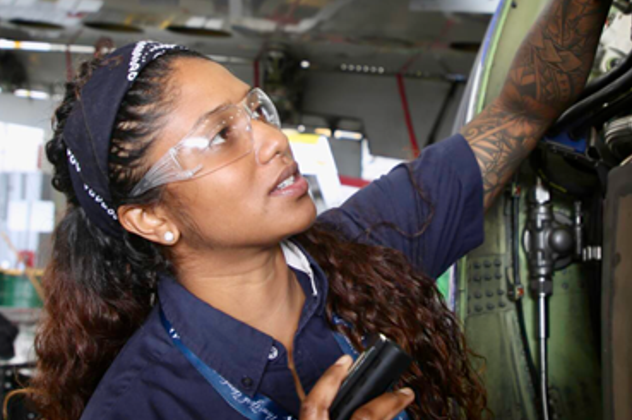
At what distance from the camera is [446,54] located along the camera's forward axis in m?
3.93

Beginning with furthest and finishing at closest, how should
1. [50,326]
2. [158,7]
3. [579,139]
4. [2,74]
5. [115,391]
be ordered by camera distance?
[2,74] > [158,7] > [579,139] > [50,326] > [115,391]

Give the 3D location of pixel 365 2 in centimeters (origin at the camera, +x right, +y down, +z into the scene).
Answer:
(21, -87, 323)

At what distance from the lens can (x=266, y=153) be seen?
41.8 inches

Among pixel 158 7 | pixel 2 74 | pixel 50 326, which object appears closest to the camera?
pixel 50 326

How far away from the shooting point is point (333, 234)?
1.31 metres

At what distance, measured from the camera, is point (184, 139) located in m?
1.05

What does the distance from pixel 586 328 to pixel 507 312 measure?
0.56ft

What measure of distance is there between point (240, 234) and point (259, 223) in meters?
0.03

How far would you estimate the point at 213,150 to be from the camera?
41.5 inches

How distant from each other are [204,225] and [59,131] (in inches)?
10.1

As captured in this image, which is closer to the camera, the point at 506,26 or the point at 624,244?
the point at 624,244

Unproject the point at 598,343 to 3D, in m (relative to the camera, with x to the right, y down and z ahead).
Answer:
(0.56, 0.26, 1.53)

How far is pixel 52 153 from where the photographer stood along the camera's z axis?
115 centimetres

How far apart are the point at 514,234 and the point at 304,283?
505 millimetres

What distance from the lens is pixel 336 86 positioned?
466 centimetres

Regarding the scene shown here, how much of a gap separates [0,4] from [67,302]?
2.96 metres

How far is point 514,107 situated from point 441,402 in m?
0.55

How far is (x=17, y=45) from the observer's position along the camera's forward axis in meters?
4.69

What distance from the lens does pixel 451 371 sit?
122 centimetres

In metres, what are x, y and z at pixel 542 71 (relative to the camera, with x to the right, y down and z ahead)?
(0.39, -0.24, 1.30)

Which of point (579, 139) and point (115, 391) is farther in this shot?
point (579, 139)
